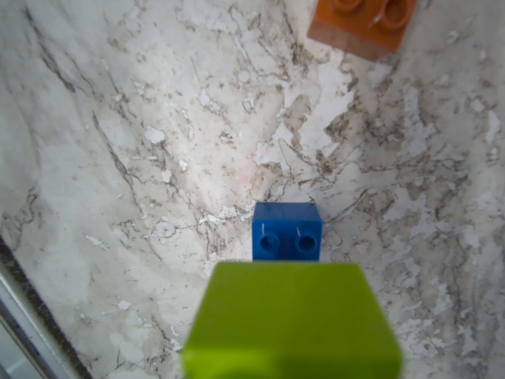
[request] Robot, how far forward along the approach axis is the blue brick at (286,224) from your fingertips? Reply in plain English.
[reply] The remaining forward travel before the fingers are even with the blue brick at (286,224) is 0.016 m.
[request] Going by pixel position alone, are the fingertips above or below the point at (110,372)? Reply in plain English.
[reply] In the image, the fingertips are above the point at (110,372).
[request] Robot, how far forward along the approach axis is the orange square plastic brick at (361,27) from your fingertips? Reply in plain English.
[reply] The remaining forward travel before the fingers are even with the orange square plastic brick at (361,27) is 0.025 m.
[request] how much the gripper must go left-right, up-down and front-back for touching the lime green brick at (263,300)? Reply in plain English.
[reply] I can touch the lime green brick at (263,300) with my fingertips by moving 0.004 m to the left, 0.041 m up and 0.027 m back.
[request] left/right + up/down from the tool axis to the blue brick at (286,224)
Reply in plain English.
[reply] Aligning the claw with the blue brick at (286,224) in the tool frame takes 0.004 m to the right and 0.032 m up.
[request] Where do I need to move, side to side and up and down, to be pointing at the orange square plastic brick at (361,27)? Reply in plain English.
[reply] In the plane perpendicular to the gripper's axis, the tool must move to align with the orange square plastic brick at (361,27) by 0.028 m to the right and 0.101 m up.
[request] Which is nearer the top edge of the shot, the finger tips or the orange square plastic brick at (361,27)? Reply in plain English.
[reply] The orange square plastic brick at (361,27) is nearer the top of the shot than the finger tips.
